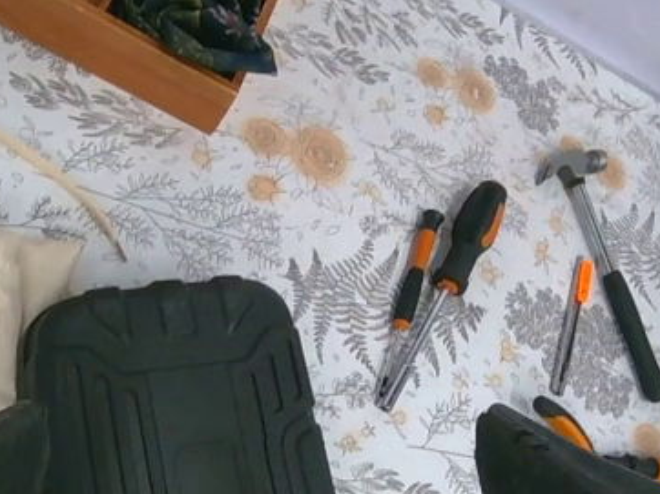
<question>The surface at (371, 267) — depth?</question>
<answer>48.5 centimeters.</answer>
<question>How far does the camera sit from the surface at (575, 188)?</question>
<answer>60.6 centimeters.</answer>
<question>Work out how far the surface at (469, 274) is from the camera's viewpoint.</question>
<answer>49.9 centimeters.</answer>
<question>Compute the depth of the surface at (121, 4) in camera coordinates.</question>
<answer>41.5 centimeters.</answer>
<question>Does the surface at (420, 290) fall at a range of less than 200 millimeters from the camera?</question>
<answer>No.</answer>
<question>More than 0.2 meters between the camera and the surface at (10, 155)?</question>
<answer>Yes.</answer>
